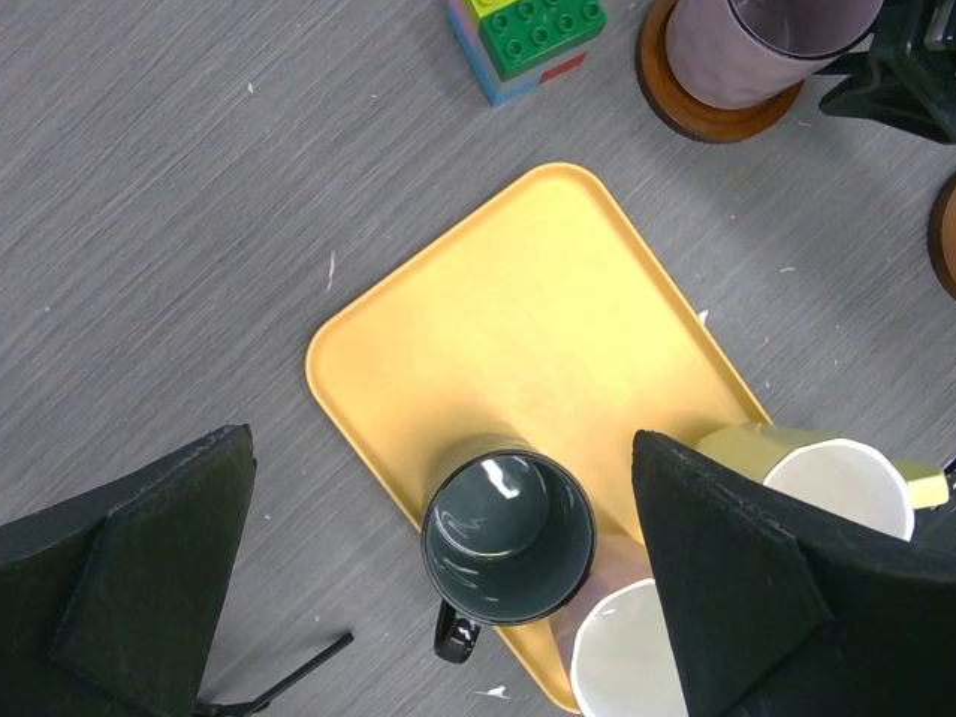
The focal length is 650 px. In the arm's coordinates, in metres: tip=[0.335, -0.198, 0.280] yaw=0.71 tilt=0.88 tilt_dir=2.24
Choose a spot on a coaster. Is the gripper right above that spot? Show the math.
Coaster: at (676, 111)
Spot straight below the gripper: (424, 393)
Gap right in the image ≈ 0.158 m
Gap up in the image ≈ 0.177 m
Image right, in the arm's axes = (cos(yaw), sin(yaw)) = (cos(0.71), sin(0.71)) = (0.758, 0.652)
Image up, in the arm's axes = (-sin(yaw), cos(yaw)) = (-0.652, 0.758)
Move = gap right * image right + gap up * image up = 0.158 * (0.758, 0.652) + 0.177 * (-0.652, 0.758) = (0.004, 0.237) m
New position = tip + move = (0.335, -0.198) + (0.004, 0.237) = (0.339, 0.039) m
Distance to move = sqrt(0.004^2 + 0.237^2) = 0.237 m
Lined up (within 0.02 m)? 0.237 >= 0.02, so no
